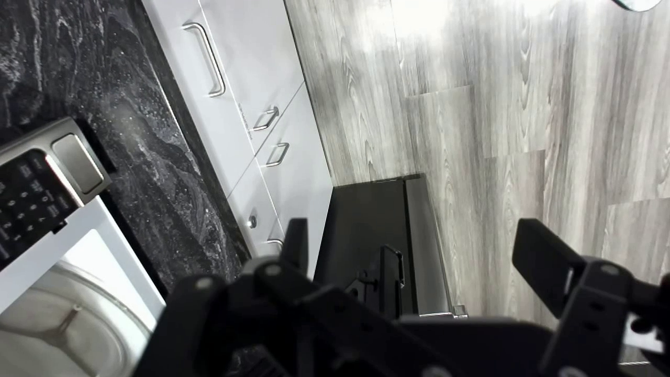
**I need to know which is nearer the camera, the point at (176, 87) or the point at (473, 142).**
the point at (176, 87)

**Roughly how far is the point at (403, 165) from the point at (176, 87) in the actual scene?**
About 104.8 cm apart.

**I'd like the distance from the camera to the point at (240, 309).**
Depth: 11.1 cm.

